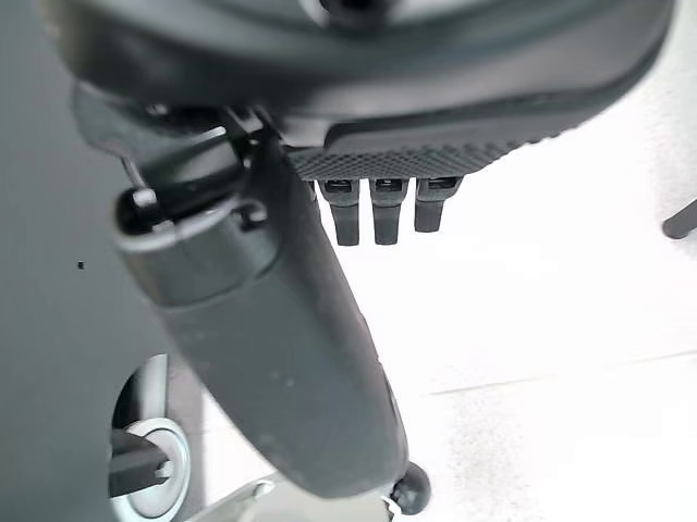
The spot at pixel [279, 336] appears at a camera distance of 3 inches.
The distance between the camera and the spot at pixel [148, 252] comes out to 2 inches.
In this image, the depth of the spot at pixel [677, 172] is roughly 19 inches.
Measured from the camera, the closer of the spot at pixel [582, 376] and the spot at pixel [369, 176] is the spot at pixel [369, 176].
The direct distance between the spot at pixel [369, 176] and the spot at pixel [148, 252] works out to 2 inches.
The image puts the spot at pixel [529, 204] at a depth of 20 inches.
